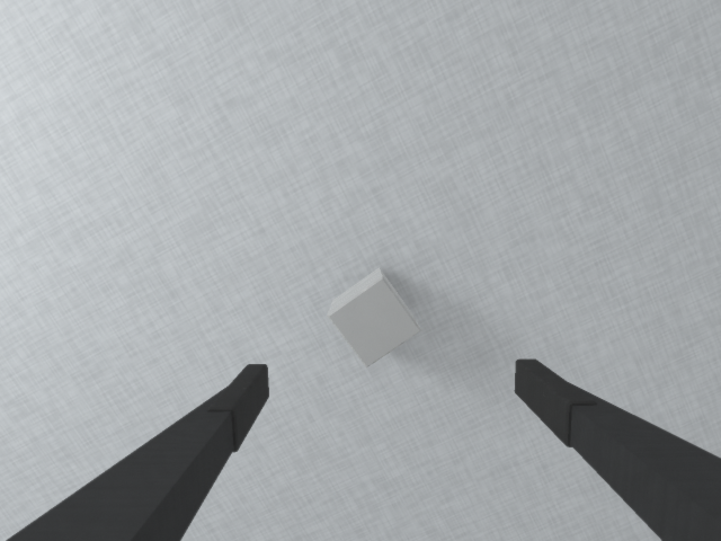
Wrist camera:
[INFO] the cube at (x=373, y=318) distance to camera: 0.20 metres
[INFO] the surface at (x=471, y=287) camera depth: 0.24 metres
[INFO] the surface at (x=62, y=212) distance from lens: 0.23 metres
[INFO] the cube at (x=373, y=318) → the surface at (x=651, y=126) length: 0.24 metres
